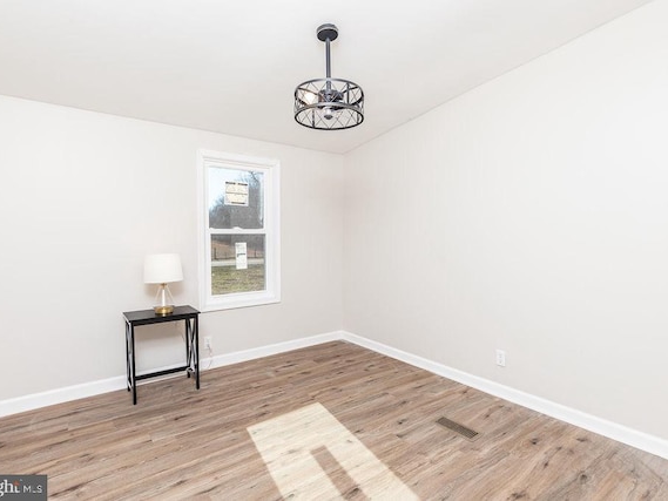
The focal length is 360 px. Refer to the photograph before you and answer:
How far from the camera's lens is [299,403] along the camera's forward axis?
2.85m

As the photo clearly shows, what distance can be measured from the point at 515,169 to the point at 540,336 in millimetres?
1249

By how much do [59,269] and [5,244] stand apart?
1.20 ft

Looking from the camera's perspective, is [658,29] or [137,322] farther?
[137,322]

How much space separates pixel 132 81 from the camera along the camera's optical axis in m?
2.63

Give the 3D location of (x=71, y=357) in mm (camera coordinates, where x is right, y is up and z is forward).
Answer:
(-2112, -860, 2965)

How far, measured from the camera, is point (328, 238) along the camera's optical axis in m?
4.44

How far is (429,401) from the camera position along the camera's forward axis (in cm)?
281

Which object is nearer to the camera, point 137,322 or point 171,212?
point 137,322

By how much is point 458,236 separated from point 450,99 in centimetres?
120

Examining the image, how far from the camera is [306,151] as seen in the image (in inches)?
167

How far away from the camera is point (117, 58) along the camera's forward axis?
236 cm

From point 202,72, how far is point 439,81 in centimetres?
179

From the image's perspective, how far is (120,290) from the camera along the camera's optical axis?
124 inches

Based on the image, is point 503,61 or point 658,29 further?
point 503,61

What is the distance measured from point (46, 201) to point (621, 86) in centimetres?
406

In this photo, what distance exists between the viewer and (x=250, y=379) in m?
3.33

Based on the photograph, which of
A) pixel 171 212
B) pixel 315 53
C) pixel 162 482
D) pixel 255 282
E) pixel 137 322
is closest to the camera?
pixel 162 482

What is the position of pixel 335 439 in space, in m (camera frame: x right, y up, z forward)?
(0.01, -1.21, 2.33)

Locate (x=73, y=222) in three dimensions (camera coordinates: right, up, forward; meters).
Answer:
(-2.08, 0.22, 2.94)

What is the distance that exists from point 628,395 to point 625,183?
1.30 metres

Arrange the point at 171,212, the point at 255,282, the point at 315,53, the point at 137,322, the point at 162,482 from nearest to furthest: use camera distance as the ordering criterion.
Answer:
the point at 162,482, the point at 315,53, the point at 137,322, the point at 171,212, the point at 255,282

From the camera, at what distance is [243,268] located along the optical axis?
3.97m
